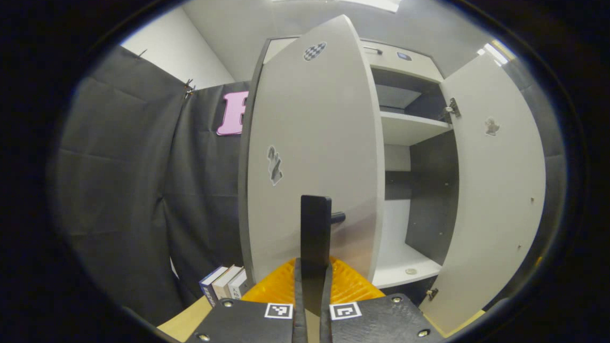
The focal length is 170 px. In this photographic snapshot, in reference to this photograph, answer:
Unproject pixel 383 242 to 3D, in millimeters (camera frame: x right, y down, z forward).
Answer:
(253, 258, 460)

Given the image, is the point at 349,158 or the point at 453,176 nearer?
the point at 349,158

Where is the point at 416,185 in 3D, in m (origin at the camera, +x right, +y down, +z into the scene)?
(0.343, 0.047, 0.446)

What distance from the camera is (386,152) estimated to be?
0.483m

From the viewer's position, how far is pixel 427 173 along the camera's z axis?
0.391 meters

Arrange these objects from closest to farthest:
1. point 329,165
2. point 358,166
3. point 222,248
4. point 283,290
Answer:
point 283,290
point 358,166
point 329,165
point 222,248

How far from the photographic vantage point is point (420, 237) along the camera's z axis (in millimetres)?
383

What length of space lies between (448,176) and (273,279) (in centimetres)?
42.6

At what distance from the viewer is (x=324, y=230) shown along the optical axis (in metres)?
0.125

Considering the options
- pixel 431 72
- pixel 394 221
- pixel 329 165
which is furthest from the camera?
pixel 394 221

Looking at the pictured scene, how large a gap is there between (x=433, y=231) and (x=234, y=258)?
87.9cm

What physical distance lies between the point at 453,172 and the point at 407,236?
298mm

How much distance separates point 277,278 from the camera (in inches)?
4.18

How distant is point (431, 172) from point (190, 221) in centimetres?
104.1

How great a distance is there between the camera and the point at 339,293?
0.270ft

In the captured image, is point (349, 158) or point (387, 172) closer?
point (349, 158)

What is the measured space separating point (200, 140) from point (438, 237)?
1.075m

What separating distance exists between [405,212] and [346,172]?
1.428 feet

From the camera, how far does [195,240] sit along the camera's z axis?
0.703 meters

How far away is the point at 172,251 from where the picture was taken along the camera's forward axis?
670 millimetres

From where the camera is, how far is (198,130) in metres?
0.781

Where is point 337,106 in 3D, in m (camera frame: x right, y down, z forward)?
(0.037, -0.086, 0.183)

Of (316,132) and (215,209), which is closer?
(316,132)
